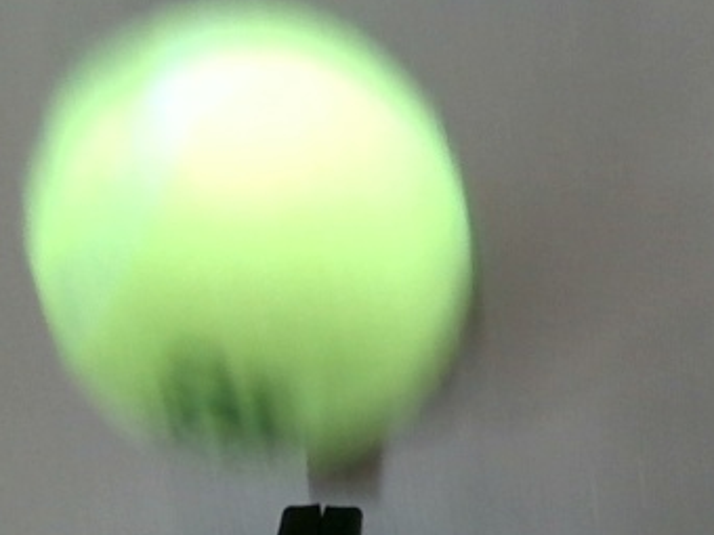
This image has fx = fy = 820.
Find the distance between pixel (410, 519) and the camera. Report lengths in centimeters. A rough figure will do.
17 cm from the camera.

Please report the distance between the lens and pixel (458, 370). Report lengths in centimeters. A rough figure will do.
About 17 cm from the camera.

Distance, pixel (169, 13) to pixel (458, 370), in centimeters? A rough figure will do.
Close to 9 cm.

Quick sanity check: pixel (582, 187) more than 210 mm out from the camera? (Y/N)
N

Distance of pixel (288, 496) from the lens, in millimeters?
Around 174 mm.

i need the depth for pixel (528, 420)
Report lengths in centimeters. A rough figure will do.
Depth: 17 cm.

